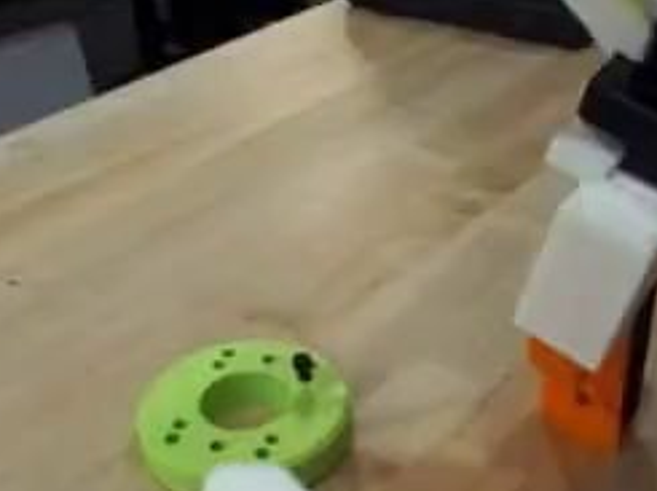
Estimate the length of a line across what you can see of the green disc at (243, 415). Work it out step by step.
True span ≈ 8.7 cm
Opposite edges: (139, 425), (350, 405)
Apparent span = √((350 - 139)² + (425 - 405)²) = 212 px
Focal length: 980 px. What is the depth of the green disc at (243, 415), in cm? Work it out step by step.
Depth = focal length × true span / apparent span = 980 × 8.7 / 212 = 40.2 cm
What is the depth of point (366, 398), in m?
0.448
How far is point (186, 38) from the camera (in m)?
2.751
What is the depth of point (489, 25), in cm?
80.7
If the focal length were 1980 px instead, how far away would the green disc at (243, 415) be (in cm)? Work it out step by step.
Depth = focal length × true span / apparent span = 1980 × 8.7 / 212 = 81.3 cm
